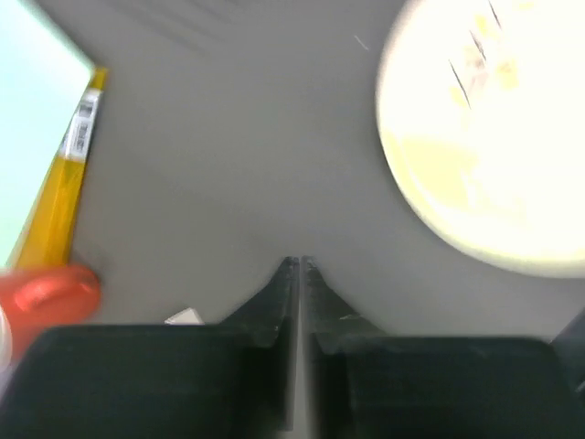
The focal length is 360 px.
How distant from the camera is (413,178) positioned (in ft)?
0.82

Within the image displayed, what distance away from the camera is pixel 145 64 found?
1.090ft

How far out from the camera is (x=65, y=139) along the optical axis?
0.36 metres

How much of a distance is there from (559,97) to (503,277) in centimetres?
12.0

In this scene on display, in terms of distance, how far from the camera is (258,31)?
0.29 m

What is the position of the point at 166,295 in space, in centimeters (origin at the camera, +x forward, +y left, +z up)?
(35.8, 13.1, -7.6)

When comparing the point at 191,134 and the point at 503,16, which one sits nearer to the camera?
the point at 503,16

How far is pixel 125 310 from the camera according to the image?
0.38 meters

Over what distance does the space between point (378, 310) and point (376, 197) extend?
89 mm

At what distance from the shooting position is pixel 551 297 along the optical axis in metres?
0.23

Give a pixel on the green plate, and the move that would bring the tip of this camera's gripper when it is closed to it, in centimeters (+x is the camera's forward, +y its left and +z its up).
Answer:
(494,137), offset (8.6, -13.0, 7.4)

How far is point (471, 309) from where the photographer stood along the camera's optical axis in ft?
0.83

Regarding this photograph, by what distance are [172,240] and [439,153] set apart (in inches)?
9.84

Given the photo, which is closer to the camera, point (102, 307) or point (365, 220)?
point (365, 220)

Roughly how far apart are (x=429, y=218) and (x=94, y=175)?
33.4cm

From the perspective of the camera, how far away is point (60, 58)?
0.35 meters

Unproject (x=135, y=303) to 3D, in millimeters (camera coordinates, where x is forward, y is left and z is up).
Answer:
(375, 170, -88)

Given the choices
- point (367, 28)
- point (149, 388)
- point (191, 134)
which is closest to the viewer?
point (149, 388)
